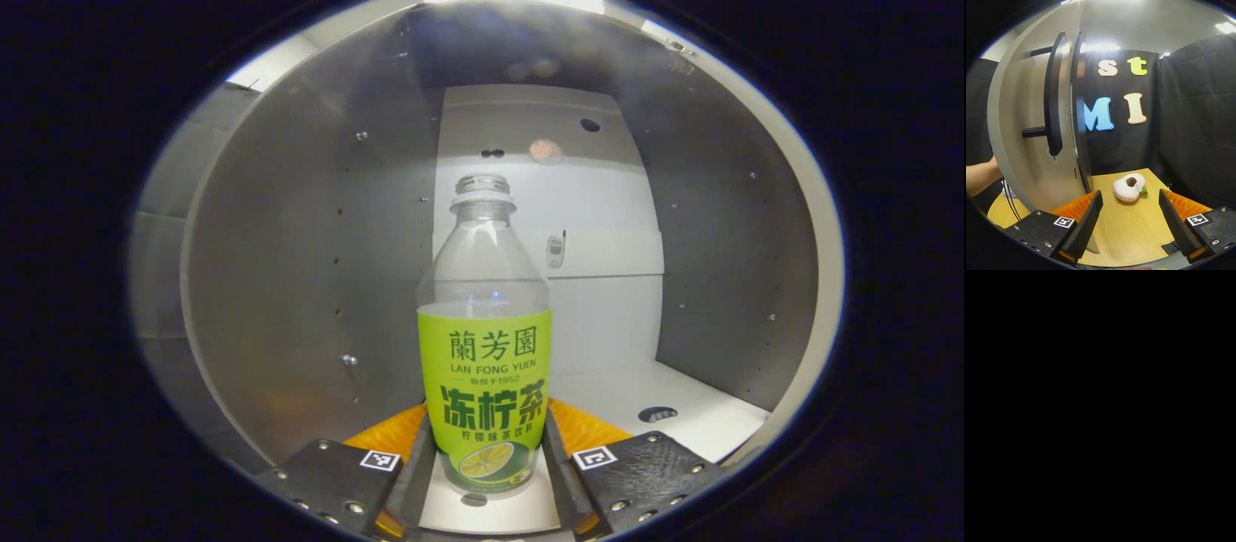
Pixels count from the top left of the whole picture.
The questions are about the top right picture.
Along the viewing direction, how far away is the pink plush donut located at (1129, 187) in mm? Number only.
477
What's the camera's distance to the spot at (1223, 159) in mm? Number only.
390
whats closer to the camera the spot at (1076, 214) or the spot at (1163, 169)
spot at (1076, 214)
